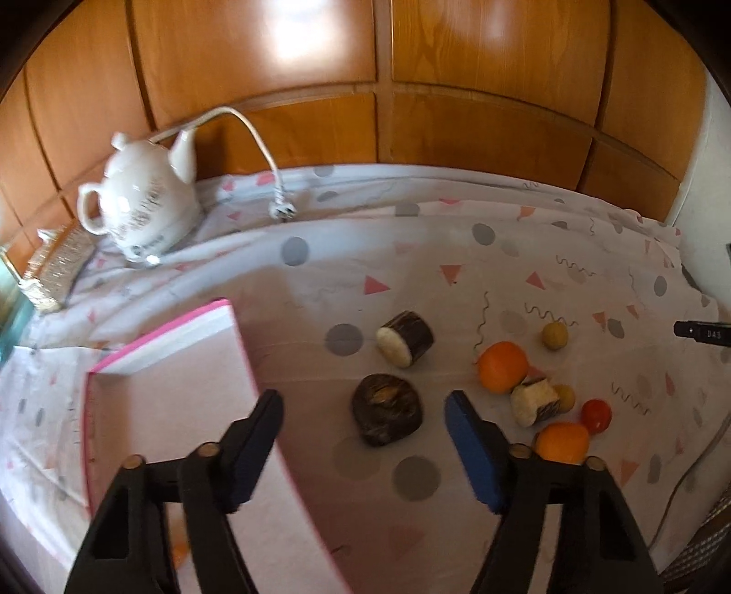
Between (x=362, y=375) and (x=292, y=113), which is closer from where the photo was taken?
(x=362, y=375)

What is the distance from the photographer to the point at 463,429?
8.8cm

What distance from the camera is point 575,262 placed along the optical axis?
290 mm

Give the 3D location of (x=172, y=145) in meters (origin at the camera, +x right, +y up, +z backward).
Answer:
(-0.305, 0.275, -0.307)

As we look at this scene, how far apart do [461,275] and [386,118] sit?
0.261 metres

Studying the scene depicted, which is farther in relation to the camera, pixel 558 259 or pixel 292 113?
pixel 292 113

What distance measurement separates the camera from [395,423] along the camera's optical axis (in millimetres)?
161

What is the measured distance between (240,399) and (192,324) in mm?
83

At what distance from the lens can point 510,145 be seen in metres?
0.340

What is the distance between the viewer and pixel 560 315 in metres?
0.239

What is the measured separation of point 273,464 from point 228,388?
70 millimetres

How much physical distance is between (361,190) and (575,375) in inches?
13.55

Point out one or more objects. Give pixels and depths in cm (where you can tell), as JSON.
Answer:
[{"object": "white teapot", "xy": [140, 201], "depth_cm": 24.6}, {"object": "dark brown chunk", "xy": [387, 409], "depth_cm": 16.3}, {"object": "desk", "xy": [411, 256], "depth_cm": 28.7}, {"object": "small yellow fruit", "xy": [555, 336], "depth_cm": 20.6}, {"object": "red tomato", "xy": [596, 415]}, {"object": "pink-edged box", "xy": [192, 366], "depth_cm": 20.7}]

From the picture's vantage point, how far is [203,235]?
0.335m

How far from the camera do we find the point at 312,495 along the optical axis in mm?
150

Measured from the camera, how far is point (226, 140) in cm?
33.4

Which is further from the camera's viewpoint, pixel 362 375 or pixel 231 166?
pixel 231 166

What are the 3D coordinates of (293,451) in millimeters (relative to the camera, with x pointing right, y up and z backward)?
(-46, -89, -168)
